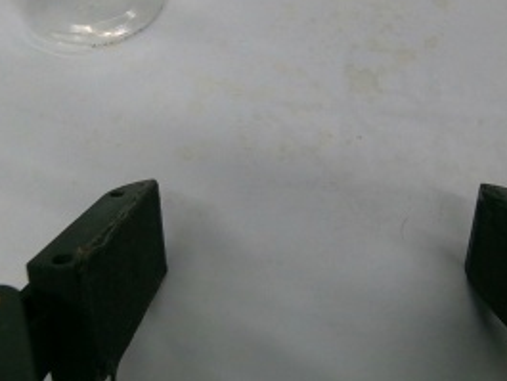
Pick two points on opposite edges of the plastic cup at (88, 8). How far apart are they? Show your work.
Real size ≈ 4.8 cm
Edges: (22, 8), (161, 8)
Size in pixels = 161 - 22 = 139 px
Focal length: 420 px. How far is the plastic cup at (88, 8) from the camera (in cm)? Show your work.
Distance = focal length * real size / size in pixels = 420 * 4.8 / 139 = 14.5 cm
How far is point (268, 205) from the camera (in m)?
0.112
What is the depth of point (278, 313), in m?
0.099
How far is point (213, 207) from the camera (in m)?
0.111
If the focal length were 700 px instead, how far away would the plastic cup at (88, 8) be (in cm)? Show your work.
Distance = focal length * real size / size in pixels = 700 * 4.8 / 139 = 24.2 cm
